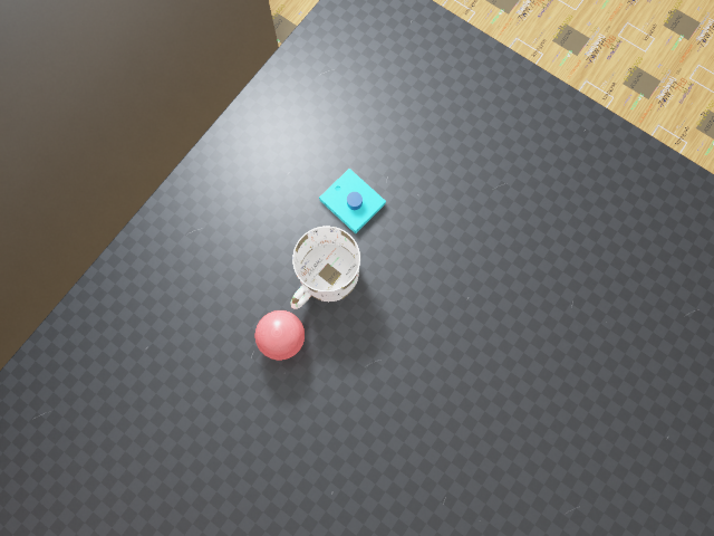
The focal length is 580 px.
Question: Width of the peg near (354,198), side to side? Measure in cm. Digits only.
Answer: 2.3

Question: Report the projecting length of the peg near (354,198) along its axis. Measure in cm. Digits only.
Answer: 1.6

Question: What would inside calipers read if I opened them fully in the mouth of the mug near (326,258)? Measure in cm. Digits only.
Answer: 8.6

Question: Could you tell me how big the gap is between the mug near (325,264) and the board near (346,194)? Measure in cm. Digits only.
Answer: 2.8

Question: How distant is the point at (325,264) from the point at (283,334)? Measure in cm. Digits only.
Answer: 13.2

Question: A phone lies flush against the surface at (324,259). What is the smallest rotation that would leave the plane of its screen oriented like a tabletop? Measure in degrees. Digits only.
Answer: 0

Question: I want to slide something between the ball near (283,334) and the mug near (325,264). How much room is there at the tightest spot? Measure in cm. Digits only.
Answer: 0.7

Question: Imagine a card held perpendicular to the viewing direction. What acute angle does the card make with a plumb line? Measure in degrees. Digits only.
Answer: 76

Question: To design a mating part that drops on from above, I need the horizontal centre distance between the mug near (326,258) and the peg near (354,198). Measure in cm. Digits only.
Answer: 10.9

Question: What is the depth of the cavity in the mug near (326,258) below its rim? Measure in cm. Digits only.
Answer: 7.6

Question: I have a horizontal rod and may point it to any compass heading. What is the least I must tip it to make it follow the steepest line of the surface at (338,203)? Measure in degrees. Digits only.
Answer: 1

